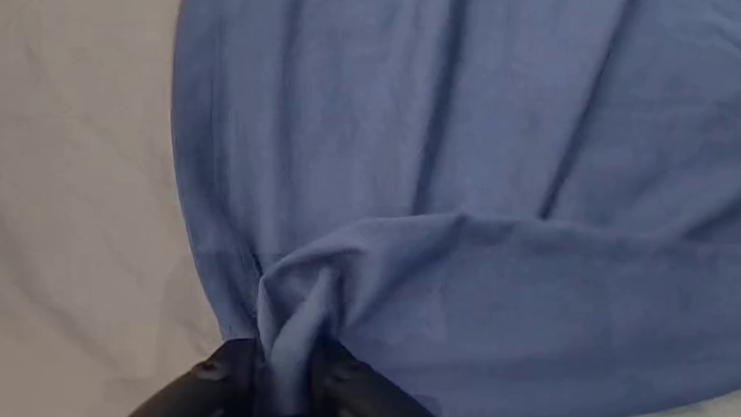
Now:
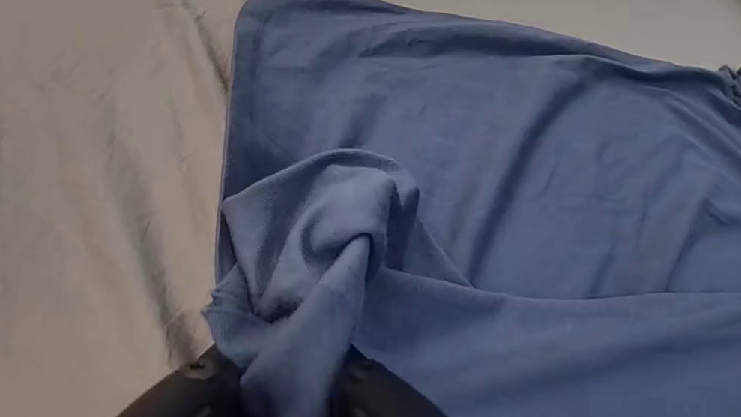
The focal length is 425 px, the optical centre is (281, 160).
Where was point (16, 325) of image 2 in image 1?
[47, 83]
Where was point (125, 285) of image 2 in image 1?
[148, 21]
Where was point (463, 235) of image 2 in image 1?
out of view
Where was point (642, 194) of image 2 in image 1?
out of view
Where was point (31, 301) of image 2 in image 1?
[60, 61]
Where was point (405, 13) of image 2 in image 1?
out of view
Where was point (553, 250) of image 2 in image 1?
out of view
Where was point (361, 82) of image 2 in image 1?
out of view
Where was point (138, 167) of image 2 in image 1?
out of view
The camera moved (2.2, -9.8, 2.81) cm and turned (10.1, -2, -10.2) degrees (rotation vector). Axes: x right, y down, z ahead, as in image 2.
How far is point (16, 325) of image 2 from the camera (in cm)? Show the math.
In image 1: (47, 83)
Lens distortion: too large to triangulate
Depth by eye ≈ 16.1 cm
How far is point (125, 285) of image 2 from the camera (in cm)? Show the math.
In image 1: (148, 21)
Lens distortion: too large to triangulate
Depth by eye ≈ 17.7 cm
